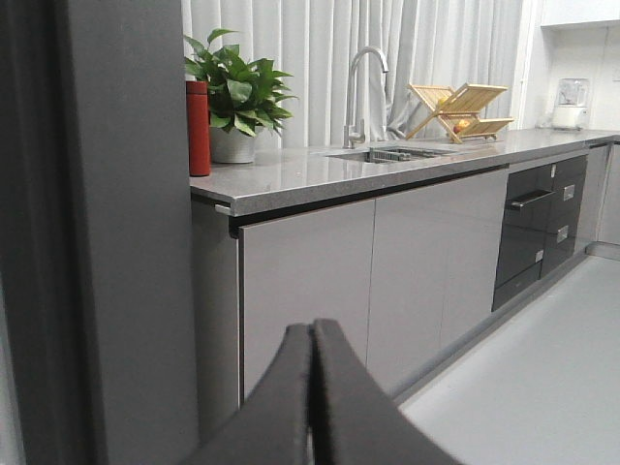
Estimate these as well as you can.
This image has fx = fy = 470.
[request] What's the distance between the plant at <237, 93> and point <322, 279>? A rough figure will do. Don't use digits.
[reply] fifty centimetres
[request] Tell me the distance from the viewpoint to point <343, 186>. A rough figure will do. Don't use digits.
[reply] one hundred fifteen centimetres
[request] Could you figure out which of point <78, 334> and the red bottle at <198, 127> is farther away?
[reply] the red bottle at <198, 127>
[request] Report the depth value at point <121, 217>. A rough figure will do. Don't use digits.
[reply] sixty-nine centimetres
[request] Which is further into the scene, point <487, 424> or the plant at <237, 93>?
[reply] point <487, 424>
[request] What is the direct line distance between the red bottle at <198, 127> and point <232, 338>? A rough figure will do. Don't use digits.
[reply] forty-eight centimetres
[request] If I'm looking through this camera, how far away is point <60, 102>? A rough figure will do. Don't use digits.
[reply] forty-one centimetres
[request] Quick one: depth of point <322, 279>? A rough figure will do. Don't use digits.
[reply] one hundred sixteen centimetres
